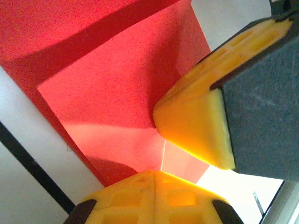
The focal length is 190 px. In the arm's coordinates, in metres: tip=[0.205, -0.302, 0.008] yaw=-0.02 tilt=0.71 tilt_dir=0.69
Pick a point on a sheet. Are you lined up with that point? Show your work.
Sheet: at (116, 93)
Going straight down, the gripper lands at: (150, 179)
Offset right in the image ~ -0.018 m
Offset up in the image ~ 0.043 m
Image right, in the arm's axes = (cos(yaw), sin(yaw)) = (cos(-0.02), sin(-0.02)) = (1.000, -0.020)
Image up, in the arm's axes = (-sin(yaw), cos(yaw)) = (0.020, 1.000)
Move = offset right * image right + offset up * image up = -0.018 * (1.000, -0.020) + 0.043 * (0.020, 1.000) = (-0.017, 0.043) m
Target = tip + move = (0.205, -0.302) + (-0.017, 0.043) = (0.188, -0.259) m
Length of the move = sqrt((-0.017)**2 + 0.043**2) = 0.046 m
Lined up (within 0.02 m)? 0.046 >= 0.02, so no
